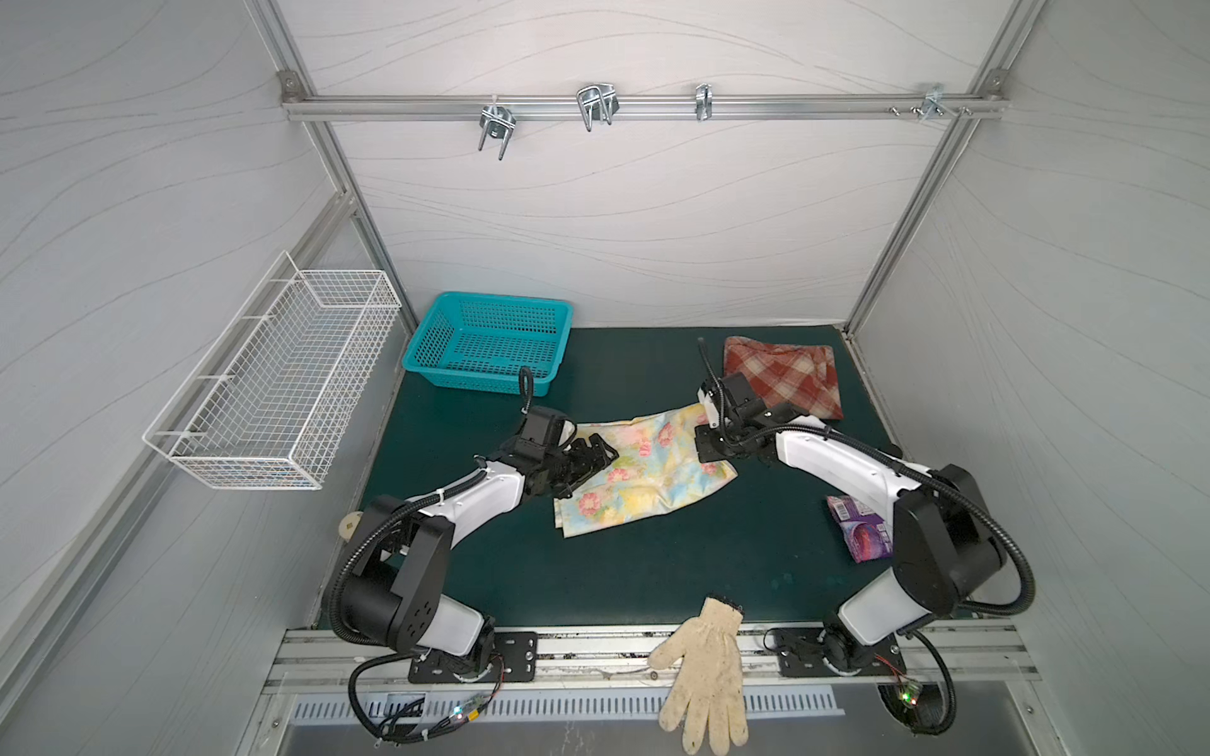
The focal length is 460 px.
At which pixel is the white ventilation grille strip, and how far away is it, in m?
(759, 700), 0.720 m
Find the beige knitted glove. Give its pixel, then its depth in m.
(706, 692), 0.719 m
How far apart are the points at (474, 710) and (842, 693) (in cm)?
57.1
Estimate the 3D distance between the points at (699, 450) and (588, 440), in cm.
20.1
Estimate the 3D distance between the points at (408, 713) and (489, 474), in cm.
45.2
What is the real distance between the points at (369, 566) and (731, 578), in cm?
62.5
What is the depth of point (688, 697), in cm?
71.3
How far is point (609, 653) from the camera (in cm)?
76.6
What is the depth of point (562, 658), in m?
0.765
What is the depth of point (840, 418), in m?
1.048
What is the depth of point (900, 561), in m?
0.488
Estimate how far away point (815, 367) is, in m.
1.120
